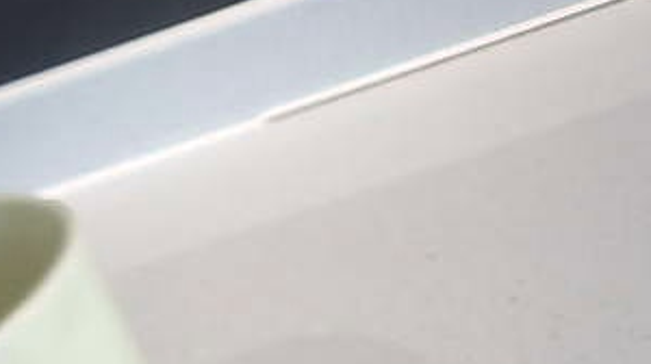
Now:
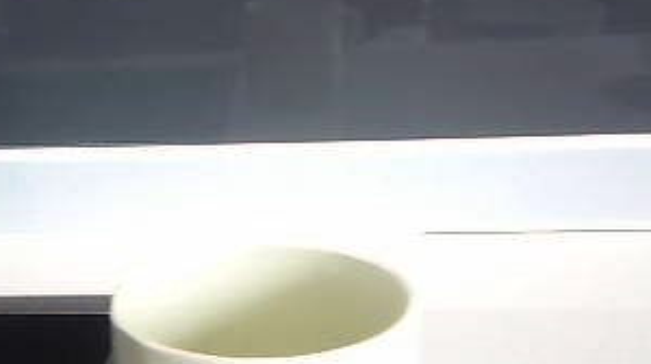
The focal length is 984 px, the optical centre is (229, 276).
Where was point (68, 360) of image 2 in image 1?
out of view
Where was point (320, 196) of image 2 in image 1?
[137, 113]
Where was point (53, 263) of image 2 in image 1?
out of view
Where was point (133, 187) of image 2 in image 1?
out of view
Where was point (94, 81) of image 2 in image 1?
out of view
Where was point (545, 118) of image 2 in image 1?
out of view
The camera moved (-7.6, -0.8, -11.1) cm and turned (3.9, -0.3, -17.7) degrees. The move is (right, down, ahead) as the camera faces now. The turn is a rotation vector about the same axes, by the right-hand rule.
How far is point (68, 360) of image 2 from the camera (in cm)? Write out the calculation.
In image 1: out of view, so can't triangulate
Depth by eye ≈ 50.7 cm
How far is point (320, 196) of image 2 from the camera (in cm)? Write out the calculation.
In image 1: (137, 113)
Lens distortion: small
Without the rotation = (137, 113) rotated by (-3.9, 0.3, 17.7) degrees = (186, 161)
Disparity in x = 186 - 320 = -134 px
Pixels from centre = 186 - 229 = -43 px
Depth = (focal length × move right - pixels from centre × move ahead) / disparity = (984 × (-7.6) - (-43) × (-11.1)) / (-134) = (-7478.4 - 477.3) / (-134) = -7955.7 / (-134) = 59.4 cm
